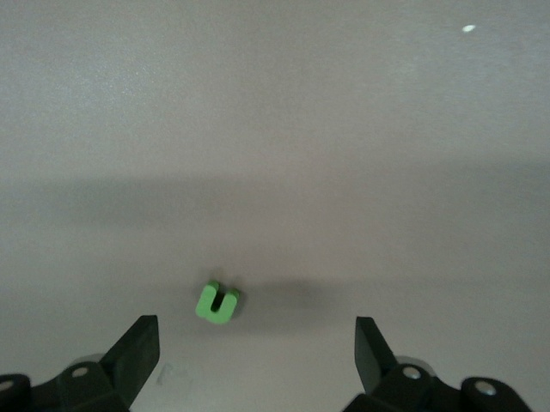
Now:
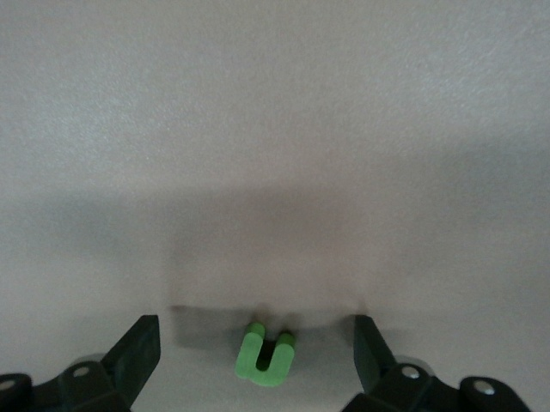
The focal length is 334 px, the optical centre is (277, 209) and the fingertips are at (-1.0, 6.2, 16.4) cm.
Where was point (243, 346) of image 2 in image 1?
[202, 295]
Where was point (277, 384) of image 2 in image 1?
[224, 322]
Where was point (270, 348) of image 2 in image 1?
[221, 296]
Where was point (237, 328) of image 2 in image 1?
[199, 282]
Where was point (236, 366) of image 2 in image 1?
[197, 309]
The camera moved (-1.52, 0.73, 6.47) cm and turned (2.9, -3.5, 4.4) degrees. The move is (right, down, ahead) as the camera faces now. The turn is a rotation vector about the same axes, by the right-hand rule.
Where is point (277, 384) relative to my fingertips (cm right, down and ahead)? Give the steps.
In image 1: (224, 322)
Lens distortion: small
With the camera's turn undone = (224, 322) rotated by (-2.9, 3.5, -4.4) degrees = (253, 343)
Shift in y = 343 - 384 = -41 px
Pixels from centre = 343 - 209 = 134 px
Depth = (focal length * move down - pixels from centre * move ahead) / shift = (334 * 0.73 - 134 * 6.47) / (-41) = (243.82 - 866.98) / (-41) = -623.16 / (-41) = 15.2 cm
Right of the camera = (x - centre x) * depth / focal length = (277 - 277) * 15.2 / 334 = 0.0 cm
Down from the camera = (y - centre y) * depth / focal length = (384 - 209) * 15.2 / 334 = 8.0 cm
From the fingertips = (right, down, depth) - fingertips = (0.0, 8.0, 15.2) - (-1.0, 6.2, 16.4) = (1.0, 1.8, -1.2) cm
Between the fingers? maybe
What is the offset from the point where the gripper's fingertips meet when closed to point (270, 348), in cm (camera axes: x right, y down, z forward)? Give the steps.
In image 1: (221, 296)
Lens distortion: small
With the camera's turn undone = (221, 296) rotated by (-2.9, 3.5, -4.4) degrees = (249, 317)
Shift in y = 317 - 348 = -31 px
Pixels from centre = 317 - 209 = 108 px
Depth = (focal length * move down - pixels from centre * move ahead) / shift = (334 * 0.73 - 108 * 6.47) / (-31) = (243.82 - 698.76) / (-31) = -454.94 / (-31) = 14.7 cm
Right of the camera = (x - centre x) * depth / focal length = (270 - 277) * 14.7 / 334 = -0.3 cm
Down from the camera = (y - centre y) * depth / focal length = (348 - 209) * 14.7 / 334 = 6.1 cm
From the fingertips = (right, down, depth) - fingertips = (-0.3, 6.1, 14.7) - (-1.0, 6.2, 16.4) = (0.7, -0.1, -1.7) cm
Between the fingers? yes
